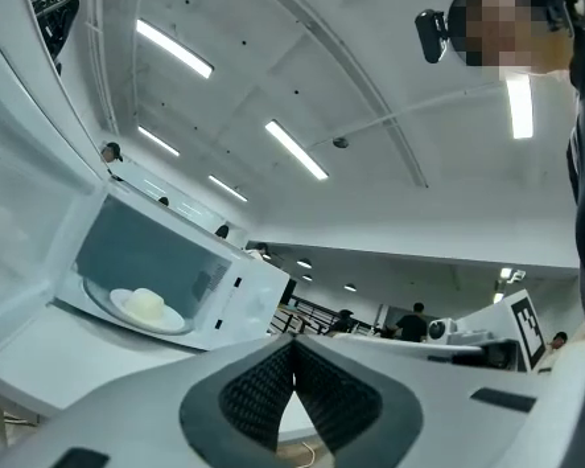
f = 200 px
Operator: distance camera pixel (336, 180)
Robot: Around 3.97 metres
Operator: Where along the depth axis is pixel (392, 205), counting from the camera?
Robot: Around 3.15 metres
Operator: Now determine: pixel (160, 98) or pixel (266, 73), which is farther from the camera?
Robot: Pixel (160, 98)
Operator: How do pixel (371, 138) and pixel (316, 77) compare, which is closer to the camera?
Robot: Pixel (316, 77)
